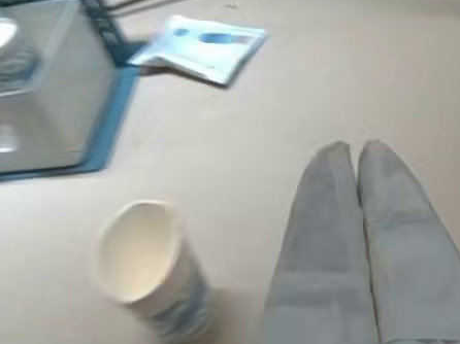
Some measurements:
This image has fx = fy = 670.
Query: distance from camera to the cup at (148, 269)?
[1] 12.7 inches
[2] 18.1 inches
Result: 2
Query: I'm about to grab the cup at (148, 269). How wide is it?
[1] 2.5 inches
[2] 1.8 inches
[3] 0.9 inches
[4] 1.3 inches
Result: 1
Query: How much length does the cup at (148, 269) have?
[1] 4.1 inches
[2] 18.3 inches
[3] 38.5 inches
[4] 8.7 inches
Result: 1
